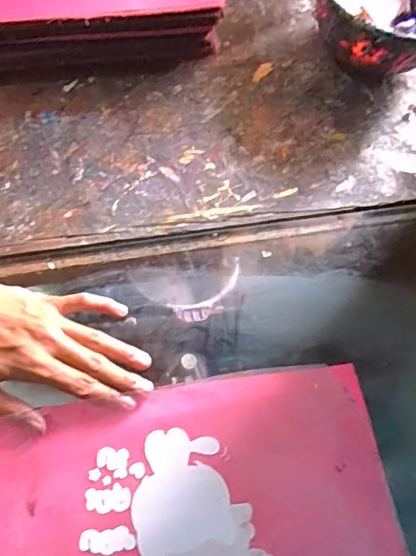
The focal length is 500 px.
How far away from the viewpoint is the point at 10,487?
0.360 meters

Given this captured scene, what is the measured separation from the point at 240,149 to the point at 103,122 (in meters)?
0.144

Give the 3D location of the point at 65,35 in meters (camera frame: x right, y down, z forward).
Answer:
(-0.143, -0.238, 0.493)

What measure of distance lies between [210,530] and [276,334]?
0.172 meters

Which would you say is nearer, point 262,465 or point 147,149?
point 262,465

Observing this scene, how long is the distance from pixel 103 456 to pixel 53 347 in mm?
95

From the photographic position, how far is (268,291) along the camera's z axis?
466 millimetres

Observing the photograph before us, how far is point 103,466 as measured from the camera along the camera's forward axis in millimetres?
378

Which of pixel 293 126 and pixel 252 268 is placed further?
pixel 293 126

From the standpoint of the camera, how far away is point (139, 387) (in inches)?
15.67

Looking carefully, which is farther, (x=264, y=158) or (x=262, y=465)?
(x=264, y=158)

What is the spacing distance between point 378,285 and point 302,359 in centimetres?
10.6

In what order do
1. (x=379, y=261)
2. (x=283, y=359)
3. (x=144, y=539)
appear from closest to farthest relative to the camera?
(x=144, y=539) → (x=283, y=359) → (x=379, y=261)

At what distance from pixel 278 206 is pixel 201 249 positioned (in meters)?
0.091

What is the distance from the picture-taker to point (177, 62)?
0.543 m

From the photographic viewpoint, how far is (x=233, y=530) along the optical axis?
14.78 inches

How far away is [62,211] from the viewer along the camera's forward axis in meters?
0.466

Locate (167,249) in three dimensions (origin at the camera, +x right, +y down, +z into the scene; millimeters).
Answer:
(-41, -26, 473)

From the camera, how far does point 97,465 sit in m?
0.377

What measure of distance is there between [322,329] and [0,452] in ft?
0.960

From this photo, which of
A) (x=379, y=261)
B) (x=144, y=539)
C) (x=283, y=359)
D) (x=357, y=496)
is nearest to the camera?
(x=144, y=539)

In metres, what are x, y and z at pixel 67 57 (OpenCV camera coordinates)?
(-0.147, -0.227, 0.514)

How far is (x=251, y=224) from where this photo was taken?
0.495m
